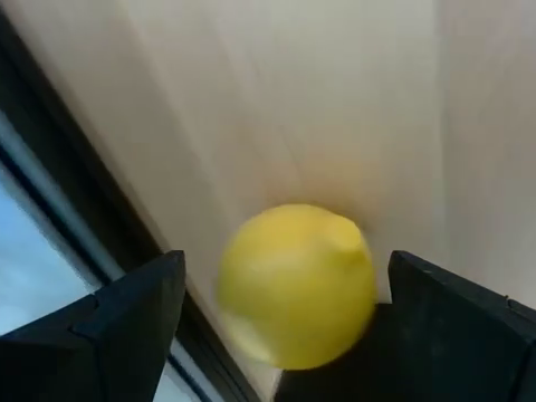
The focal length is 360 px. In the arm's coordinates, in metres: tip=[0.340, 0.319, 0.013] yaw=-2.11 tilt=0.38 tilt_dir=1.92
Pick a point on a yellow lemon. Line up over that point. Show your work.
Yellow lemon: at (295, 284)
Where the gripper would land: (290, 267)
Gap right in the picture ≈ 0.004 m
Gap up in the picture ≈ 0.007 m (measured in the arm's xy plane; from this camera angle, the point appears below the landing spot)
Picture right, in the arm's axes = (cos(yaw), sin(yaw)) = (cos(-2.11), sin(-2.11)) = (-0.513, -0.858)
Picture up, in the arm's axes = (-sin(yaw), cos(yaw)) = (0.858, -0.513)
Move = gap right * picture right + gap up * picture up = 0.004 * (-0.513, -0.858) + 0.007 * (0.858, -0.513) = (0.004, -0.007) m
Target = tip + move = (0.340, 0.319) + (0.004, -0.007) = (0.344, 0.312) m
Length of the move = sqrt(0.004^2 + (-0.007)^2) = 0.008 m
Lined up already (within 0.02 m)? 0.008 < 0.02, so yes
